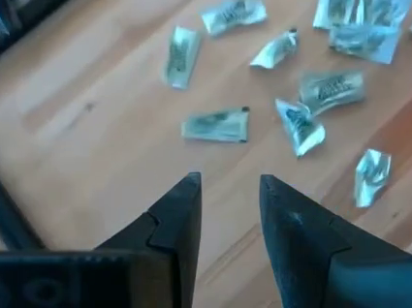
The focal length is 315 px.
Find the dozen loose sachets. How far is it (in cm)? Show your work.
Location: (319, 90)
Edge pixels: (299, 97), (363, 88)
Size in the image = √((363 - 299)² + (97 - 88)²) = 65 px
Actual size ≈ 6.1 cm
Depth = focal length × actual size / size in the image = 315 × 6.1 / 65 = 29.6 cm
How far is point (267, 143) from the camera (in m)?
0.297
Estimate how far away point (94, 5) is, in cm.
33.9
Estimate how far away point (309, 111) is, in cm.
29.6
